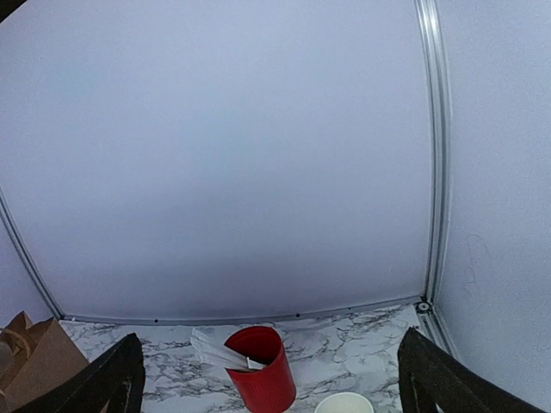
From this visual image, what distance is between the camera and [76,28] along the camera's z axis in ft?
1.59

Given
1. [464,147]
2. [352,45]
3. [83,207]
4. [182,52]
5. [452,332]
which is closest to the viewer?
[464,147]

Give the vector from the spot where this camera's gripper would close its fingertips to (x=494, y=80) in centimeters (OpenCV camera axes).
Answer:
(31.7, -22.5, 21.4)

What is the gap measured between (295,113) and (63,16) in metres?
0.58

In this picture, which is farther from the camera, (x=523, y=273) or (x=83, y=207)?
(x=83, y=207)

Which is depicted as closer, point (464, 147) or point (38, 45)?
point (464, 147)

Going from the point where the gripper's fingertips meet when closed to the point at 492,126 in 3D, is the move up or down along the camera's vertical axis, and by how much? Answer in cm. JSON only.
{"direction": "up", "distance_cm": 16.5}

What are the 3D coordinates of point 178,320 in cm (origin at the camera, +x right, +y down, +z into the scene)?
(-25.0, 32.5, 76.2)

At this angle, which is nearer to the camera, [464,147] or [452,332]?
[464,147]

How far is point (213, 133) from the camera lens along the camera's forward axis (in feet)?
1.85

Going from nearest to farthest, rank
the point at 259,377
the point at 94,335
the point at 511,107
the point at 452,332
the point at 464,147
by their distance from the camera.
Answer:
the point at 511,107 < the point at 259,377 < the point at 464,147 < the point at 452,332 < the point at 94,335

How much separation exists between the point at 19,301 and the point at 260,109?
3.149ft

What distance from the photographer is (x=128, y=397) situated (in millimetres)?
78

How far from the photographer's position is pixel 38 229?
717 mm

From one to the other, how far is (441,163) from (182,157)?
1.726ft

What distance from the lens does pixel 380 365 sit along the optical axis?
0.51 metres

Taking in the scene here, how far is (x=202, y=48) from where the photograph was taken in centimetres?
49.9

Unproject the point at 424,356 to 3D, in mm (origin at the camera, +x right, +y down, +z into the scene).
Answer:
(48, 47, 74)

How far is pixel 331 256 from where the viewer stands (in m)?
0.65

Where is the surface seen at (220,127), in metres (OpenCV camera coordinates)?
(-0.092, -0.148, 0.559)

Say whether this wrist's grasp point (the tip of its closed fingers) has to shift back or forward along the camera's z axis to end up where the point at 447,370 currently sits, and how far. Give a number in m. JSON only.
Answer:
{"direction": "back", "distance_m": 0.031}

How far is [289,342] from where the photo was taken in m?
0.63

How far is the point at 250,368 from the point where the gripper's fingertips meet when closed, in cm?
41.2

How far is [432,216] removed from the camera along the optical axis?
0.58 metres

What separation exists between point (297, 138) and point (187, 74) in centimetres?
24.7

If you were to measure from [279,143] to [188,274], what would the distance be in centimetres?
39.2

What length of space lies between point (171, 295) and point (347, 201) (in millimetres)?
513
